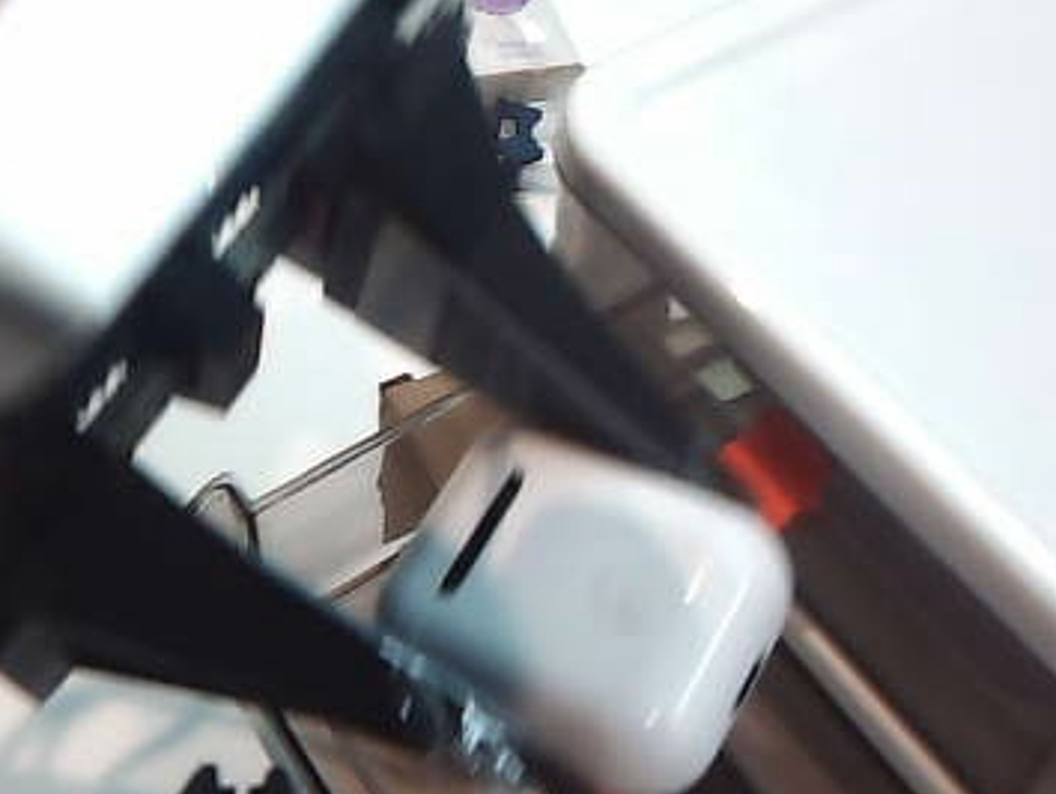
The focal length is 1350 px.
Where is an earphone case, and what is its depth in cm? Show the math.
Position in the image: (595, 616)
Edge pixels: (508, 736), (664, 478)
Size in pixels = sqrt((664 - 508)**2 + (736 - 478)**2) = 301 px
Physical size ~ 4.0 cm
Depth = focal length * physical size / size in pixels = 1350 * 4.0 / 301 = 17.9 cm
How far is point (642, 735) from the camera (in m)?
0.172
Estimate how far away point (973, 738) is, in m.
0.193
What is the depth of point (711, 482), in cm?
18.6
